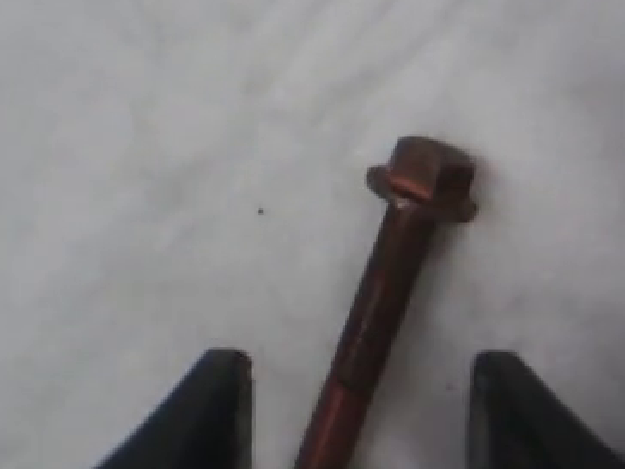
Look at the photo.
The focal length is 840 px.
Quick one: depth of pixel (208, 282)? Its depth is about 16.8 centimetres.
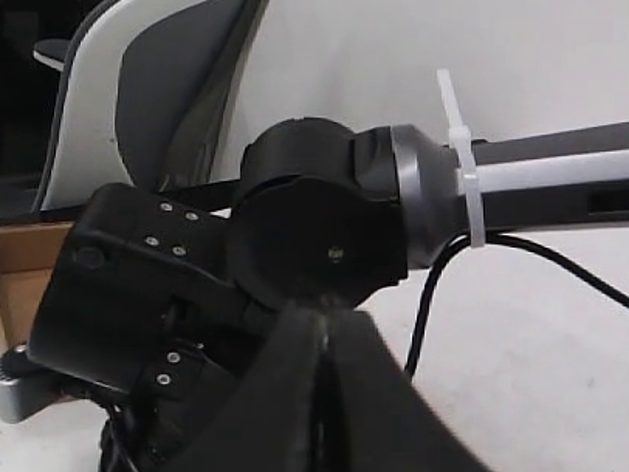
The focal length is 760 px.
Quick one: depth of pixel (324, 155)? Its depth is about 30.5 centimetres.
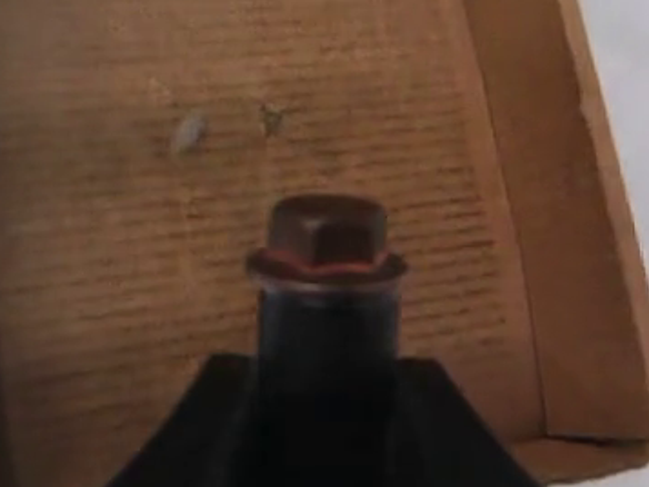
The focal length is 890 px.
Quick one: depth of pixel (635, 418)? Its depth is about 19.5 centimetres.
